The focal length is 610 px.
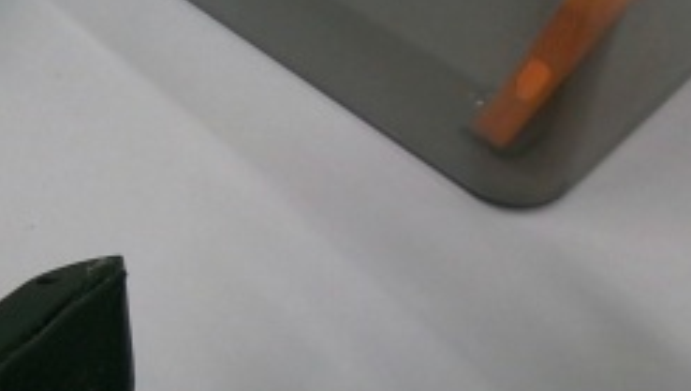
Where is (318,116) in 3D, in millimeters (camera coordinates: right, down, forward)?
(-9, -27, 213)

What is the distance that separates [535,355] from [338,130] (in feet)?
0.32

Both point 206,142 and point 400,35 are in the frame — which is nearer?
point 206,142

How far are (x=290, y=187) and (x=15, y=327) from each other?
129mm

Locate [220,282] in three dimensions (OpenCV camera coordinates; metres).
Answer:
(-0.035, 0.025, 0.173)

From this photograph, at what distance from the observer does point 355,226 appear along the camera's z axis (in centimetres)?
18.2

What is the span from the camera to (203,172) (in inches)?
7.85

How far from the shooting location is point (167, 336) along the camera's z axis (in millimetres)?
163

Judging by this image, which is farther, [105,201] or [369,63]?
[369,63]

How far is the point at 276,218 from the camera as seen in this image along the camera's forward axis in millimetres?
186

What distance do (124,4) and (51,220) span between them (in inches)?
4.59

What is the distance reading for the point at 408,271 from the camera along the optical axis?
170mm

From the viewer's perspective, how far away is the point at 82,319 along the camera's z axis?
74mm

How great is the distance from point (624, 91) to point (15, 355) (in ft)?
0.53

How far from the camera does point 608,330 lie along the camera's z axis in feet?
0.51

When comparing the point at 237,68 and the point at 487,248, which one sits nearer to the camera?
the point at 487,248

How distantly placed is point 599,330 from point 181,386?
0.11 meters

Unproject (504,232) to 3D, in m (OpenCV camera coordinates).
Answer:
(0.046, 0.011, 0.177)

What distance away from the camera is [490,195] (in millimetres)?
182

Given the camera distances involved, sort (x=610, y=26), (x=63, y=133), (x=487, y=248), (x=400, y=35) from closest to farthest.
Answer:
(x=610, y=26)
(x=487, y=248)
(x=63, y=133)
(x=400, y=35)

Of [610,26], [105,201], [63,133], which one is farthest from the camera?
[63,133]

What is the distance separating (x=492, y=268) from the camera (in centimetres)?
16.9

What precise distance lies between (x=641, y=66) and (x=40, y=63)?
0.21 metres
